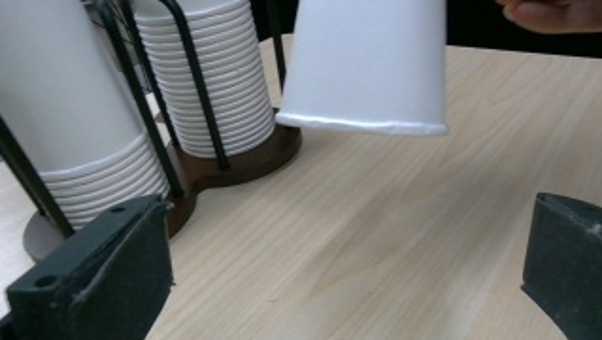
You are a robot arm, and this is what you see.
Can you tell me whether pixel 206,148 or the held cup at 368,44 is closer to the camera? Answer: held cup at 368,44
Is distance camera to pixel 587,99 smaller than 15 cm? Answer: No
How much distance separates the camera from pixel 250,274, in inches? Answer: 8.5
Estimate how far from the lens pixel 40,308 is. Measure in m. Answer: 0.059
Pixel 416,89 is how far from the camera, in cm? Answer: 15.7
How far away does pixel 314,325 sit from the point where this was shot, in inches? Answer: 7.2
